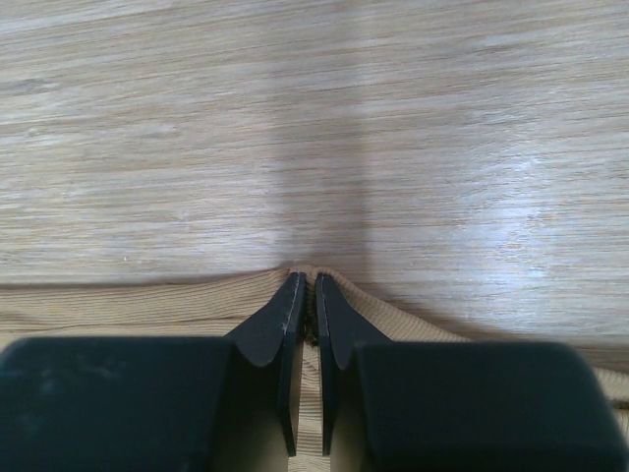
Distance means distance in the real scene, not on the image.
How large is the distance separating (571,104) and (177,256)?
0.518ft

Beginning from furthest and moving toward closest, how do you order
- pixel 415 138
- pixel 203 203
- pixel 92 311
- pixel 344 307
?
pixel 92 311, pixel 203 203, pixel 415 138, pixel 344 307

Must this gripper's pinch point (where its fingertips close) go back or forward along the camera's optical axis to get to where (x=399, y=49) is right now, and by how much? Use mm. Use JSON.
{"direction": "back", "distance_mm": 22}

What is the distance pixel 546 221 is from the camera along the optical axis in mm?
135

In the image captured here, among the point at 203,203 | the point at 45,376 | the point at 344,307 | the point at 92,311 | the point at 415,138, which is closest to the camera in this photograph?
the point at 45,376

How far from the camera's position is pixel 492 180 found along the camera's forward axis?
0.441ft

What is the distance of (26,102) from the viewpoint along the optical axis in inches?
6.19

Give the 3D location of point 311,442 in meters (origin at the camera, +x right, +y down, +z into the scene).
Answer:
(-0.002, 0.099, 0.183)

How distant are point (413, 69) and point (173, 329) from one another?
0.149 m

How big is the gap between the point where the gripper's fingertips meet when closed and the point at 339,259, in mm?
15

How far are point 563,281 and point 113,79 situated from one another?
0.187 metres

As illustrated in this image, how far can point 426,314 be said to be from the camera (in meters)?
0.154

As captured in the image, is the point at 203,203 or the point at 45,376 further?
the point at 203,203

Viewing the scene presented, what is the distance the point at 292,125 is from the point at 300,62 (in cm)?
2.2

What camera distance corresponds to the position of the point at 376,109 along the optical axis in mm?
134

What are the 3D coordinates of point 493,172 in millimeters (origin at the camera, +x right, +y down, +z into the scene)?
(62, -22, 134)

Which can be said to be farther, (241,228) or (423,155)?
(241,228)

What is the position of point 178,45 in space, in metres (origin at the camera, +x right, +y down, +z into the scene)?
(-0.050, -0.069, 0.140)

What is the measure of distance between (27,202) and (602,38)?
230 millimetres

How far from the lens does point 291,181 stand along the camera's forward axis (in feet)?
0.484

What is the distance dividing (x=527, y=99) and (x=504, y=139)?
14mm

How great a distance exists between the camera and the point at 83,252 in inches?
6.88

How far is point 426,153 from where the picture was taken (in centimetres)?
13.6

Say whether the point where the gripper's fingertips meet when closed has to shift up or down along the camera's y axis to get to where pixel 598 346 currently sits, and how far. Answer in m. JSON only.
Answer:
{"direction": "down", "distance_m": 0.024}

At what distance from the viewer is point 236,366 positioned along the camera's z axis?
0.041 metres

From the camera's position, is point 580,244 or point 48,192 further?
point 48,192

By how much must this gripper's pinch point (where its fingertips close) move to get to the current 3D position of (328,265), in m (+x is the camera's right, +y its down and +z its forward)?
(0.008, -0.006, 0.006)
